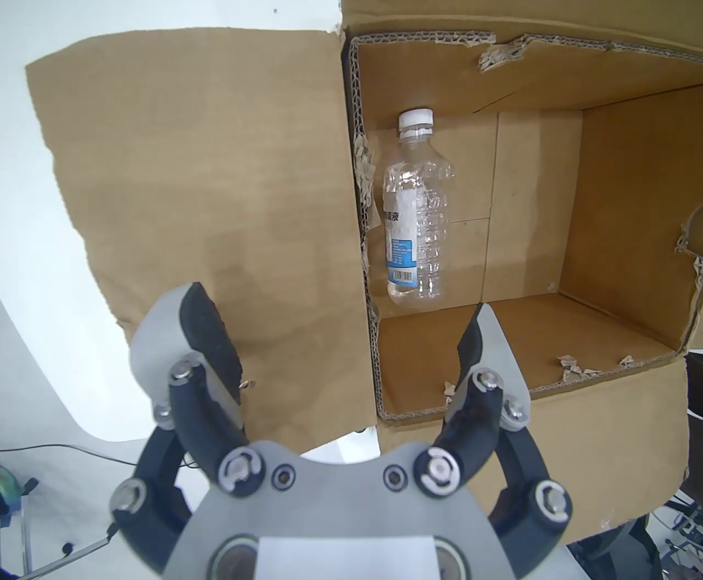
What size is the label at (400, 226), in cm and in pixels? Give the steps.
Real size: about 9.0 cm
Edges: (400, 190), (401, 285)
Size in pixels = sqrt((401 - 400)^2 + (285 - 190)^2) = 95 px
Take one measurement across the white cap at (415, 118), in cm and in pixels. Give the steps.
Real size: about 3.0 cm
Edges: (399, 122), (432, 114)
Size in pixels = sqrt((432 - 399)^2 + (122 - 114)^2) = 34 px
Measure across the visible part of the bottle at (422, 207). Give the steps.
Real size: about 5.9 cm
Edges: (383, 204), (446, 210)
Size in pixels = sqrt((446 - 383)^2 + (210 - 204)^2) = 63 px
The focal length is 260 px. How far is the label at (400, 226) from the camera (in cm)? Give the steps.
Distance from the camera = focal length * real size / size in pixels = 260 * 9.0 / 95 = 24.6 cm
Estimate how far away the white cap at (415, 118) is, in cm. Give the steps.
Distance from the camera = focal length * real size / size in pixels = 260 * 3.0 / 34 = 22.9 cm
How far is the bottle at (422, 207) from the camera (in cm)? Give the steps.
Distance from the camera = focal length * real size / size in pixels = 260 * 5.9 / 63 = 24.3 cm
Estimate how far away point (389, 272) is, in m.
0.274
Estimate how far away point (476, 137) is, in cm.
27.6
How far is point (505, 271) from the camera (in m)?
0.335
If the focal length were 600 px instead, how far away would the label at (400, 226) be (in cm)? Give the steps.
Distance from the camera = focal length * real size / size in pixels = 600 * 9.0 / 95 = 56.8 cm
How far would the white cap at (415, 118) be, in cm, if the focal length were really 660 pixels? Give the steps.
Distance from the camera = focal length * real size / size in pixels = 660 * 3.0 / 34 = 58.2 cm
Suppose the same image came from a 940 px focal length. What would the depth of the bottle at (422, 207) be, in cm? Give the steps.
Distance from the camera = focal length * real size / size in pixels = 940 * 5.9 / 63 = 88.0 cm
